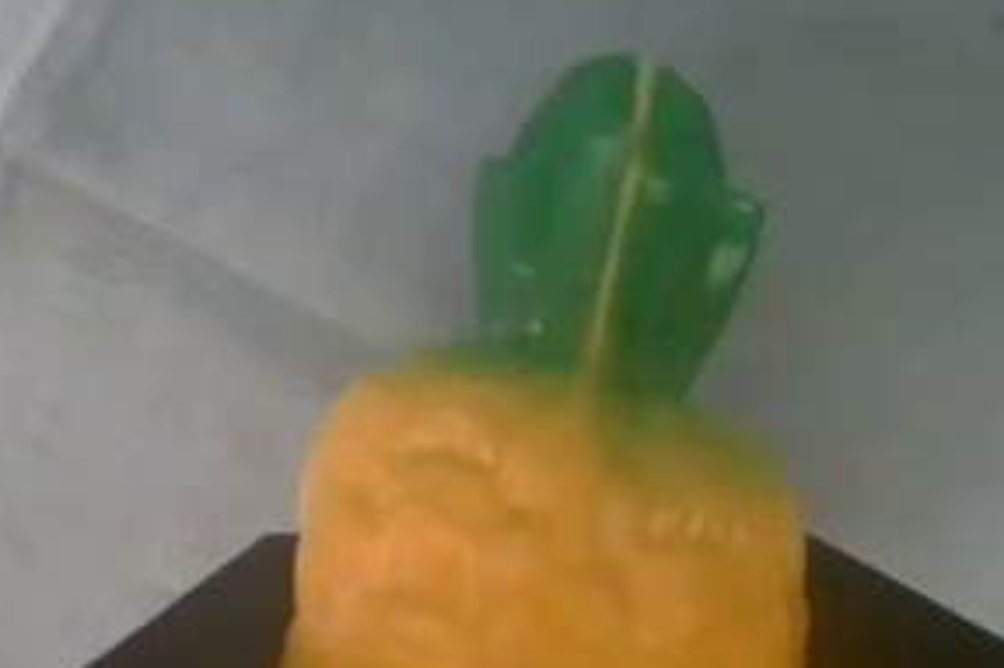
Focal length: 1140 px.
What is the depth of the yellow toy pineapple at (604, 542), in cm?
8.7
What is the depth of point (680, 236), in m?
0.092
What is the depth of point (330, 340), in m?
0.118
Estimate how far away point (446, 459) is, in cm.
8.6
